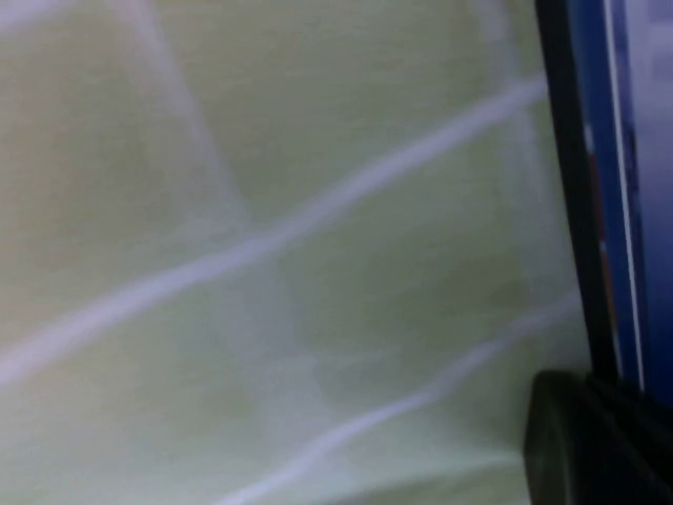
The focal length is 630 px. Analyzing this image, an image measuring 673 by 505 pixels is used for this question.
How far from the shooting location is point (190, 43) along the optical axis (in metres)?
0.108

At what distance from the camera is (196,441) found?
0.125 metres

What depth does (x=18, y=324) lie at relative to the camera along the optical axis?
0.360 ft

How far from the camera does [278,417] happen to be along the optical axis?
132mm

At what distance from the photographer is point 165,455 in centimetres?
12.5

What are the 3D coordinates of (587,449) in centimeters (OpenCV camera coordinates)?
(3.3, 2.5, 8.4)

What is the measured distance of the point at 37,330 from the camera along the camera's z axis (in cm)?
11.1

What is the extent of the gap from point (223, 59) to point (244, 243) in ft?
0.108

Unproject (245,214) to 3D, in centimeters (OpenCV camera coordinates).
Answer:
(-1.6, -0.9, 11.8)

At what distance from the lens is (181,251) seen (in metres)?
0.116

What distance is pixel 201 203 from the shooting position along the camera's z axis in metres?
0.115

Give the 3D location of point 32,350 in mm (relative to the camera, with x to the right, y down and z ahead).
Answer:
(-52, 16, 111)

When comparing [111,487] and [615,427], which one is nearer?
[615,427]

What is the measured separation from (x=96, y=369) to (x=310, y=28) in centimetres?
7.3

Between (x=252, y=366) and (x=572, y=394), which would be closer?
(x=572, y=394)

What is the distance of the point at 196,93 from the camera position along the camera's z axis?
0.110m

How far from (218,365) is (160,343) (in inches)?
0.48

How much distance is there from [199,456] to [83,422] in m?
0.023

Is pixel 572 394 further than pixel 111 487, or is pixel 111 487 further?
pixel 111 487

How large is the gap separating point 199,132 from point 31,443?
64 millimetres
